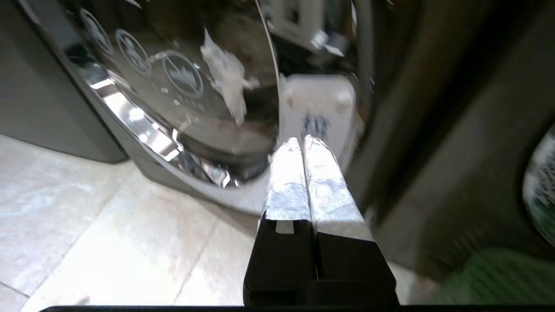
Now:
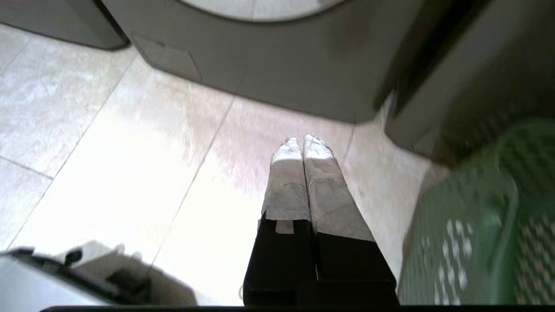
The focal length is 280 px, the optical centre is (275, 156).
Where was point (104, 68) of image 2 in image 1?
[103, 180]
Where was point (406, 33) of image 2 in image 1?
[372, 170]
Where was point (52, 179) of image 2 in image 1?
[28, 297]
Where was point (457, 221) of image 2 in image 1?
out of view
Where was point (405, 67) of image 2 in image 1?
[377, 191]
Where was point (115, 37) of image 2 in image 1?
[117, 152]
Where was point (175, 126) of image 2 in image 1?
[164, 238]
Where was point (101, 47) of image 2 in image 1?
[103, 161]
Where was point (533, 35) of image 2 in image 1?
[472, 182]
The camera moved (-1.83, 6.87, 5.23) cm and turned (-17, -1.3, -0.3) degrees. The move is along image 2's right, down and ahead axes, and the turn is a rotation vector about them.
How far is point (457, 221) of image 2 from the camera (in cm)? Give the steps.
In image 1: out of view, so can't triangulate
Estimated depth ≈ 42.4 cm
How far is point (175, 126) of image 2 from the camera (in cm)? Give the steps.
In image 1: (164, 238)
Lens distortion: small
Corrected for the turn = (164, 238) rotated by (17, 1.3, 0.3) degrees = (175, 152)
Shift in y = 152 - 126 = 26 px
Pixels from centre = 152 - 156 = -4 px
Depth = (focal length × move down - pixels from centre × move ahead) / shift = (280 × 6.87 - (-4) × 5.23) / 26 = (1923.6 - (-20.92)) / 26 = 1944.52 / 26 = 74.8 cm
